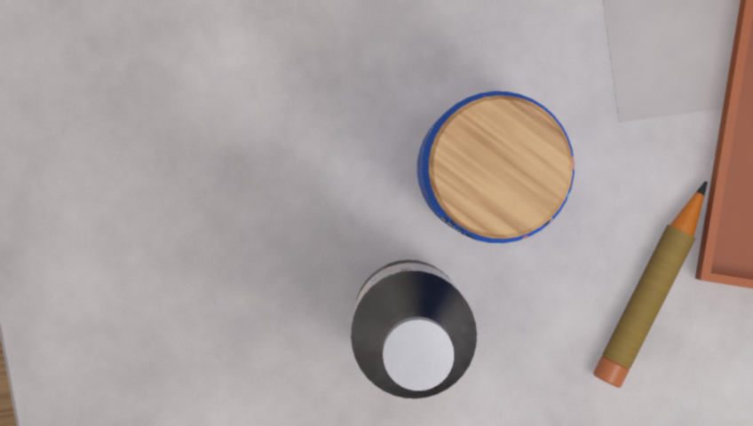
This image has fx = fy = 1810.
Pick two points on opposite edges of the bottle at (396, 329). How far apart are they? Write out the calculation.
Actual span ≈ 5.9 cm
Edge pixels: (352, 329), (476, 329)
Span in the image = 476 - 352 = 124 px
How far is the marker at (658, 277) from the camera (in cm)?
98.1
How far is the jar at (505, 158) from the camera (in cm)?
87.5
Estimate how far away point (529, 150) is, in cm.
85.3
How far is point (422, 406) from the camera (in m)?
0.996
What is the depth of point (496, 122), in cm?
85.2
